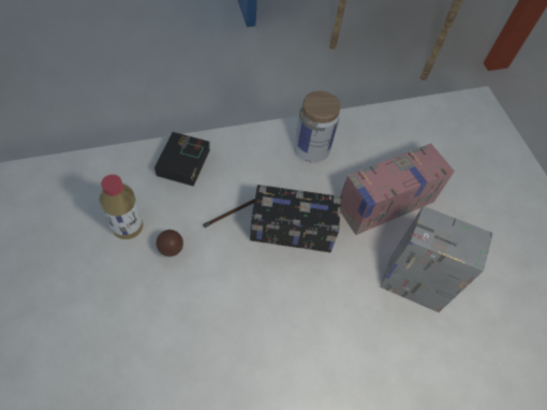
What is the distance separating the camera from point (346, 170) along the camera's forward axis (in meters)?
0.893

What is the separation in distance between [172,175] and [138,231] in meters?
0.118

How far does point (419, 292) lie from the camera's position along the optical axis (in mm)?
732

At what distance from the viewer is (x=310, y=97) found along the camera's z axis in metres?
0.818

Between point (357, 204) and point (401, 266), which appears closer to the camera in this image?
point (401, 266)

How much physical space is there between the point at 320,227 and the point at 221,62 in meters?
1.353

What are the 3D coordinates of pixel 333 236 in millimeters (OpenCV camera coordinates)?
(92, 49, 752)

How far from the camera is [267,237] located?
0.781 m

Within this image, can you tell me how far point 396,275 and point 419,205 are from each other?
17.6 cm

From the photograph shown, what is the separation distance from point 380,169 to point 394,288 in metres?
0.188

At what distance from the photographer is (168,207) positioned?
32.34 inches

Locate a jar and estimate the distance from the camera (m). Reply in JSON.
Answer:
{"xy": [316, 126], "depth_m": 0.810}

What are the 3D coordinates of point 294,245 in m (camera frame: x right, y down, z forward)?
(0.034, 0.066, 0.791)

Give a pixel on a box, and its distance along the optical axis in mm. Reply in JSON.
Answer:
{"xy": [295, 218], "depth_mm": 744}

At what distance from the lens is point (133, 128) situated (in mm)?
1714

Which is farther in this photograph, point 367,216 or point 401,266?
point 367,216

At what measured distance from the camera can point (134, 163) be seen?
0.866 meters

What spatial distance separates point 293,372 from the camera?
68.7cm
